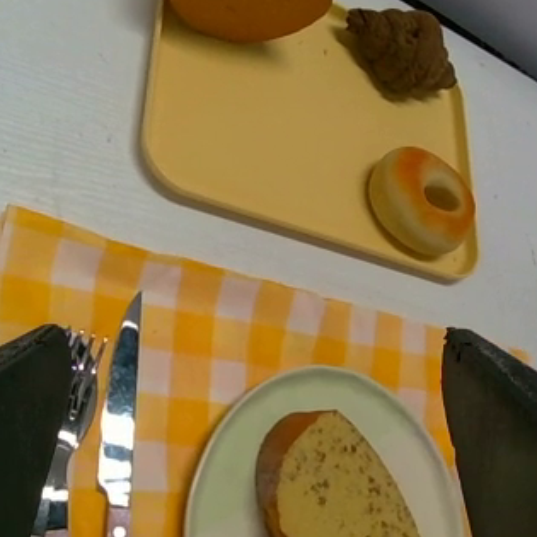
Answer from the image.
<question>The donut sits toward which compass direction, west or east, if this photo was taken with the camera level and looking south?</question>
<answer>west</answer>
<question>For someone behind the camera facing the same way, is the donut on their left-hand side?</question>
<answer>no</answer>
